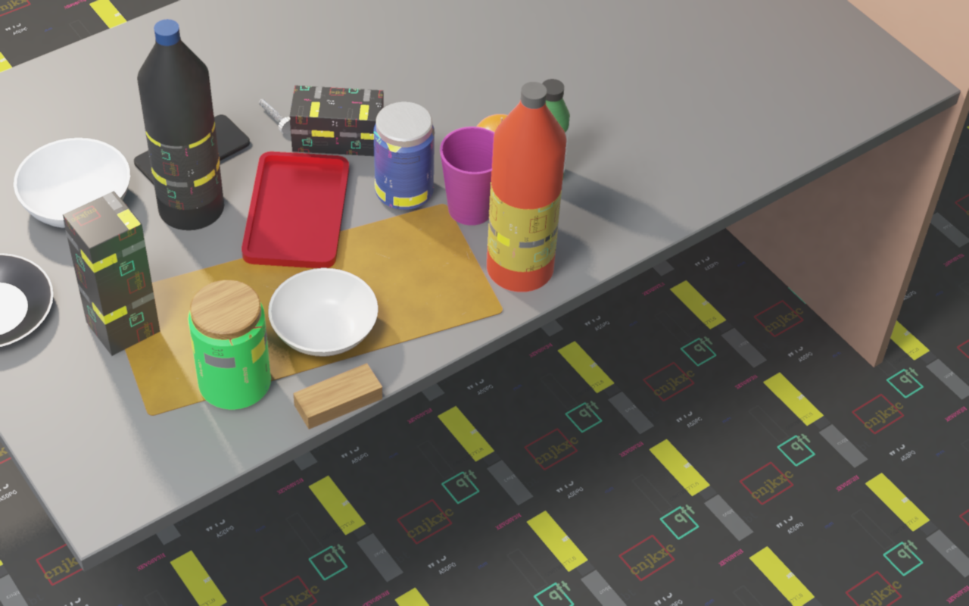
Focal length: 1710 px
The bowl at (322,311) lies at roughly 2.2 meters from the camera.
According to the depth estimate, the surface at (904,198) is 2.7 meters from the camera.
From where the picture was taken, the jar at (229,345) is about 2.0 meters away.
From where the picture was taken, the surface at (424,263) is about 2.2 meters away.
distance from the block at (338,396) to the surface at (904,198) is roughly 1.1 meters
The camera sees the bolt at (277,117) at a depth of 2.4 meters.
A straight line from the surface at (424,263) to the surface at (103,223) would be 0.4 meters long.
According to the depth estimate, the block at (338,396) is 2.1 meters from the camera.
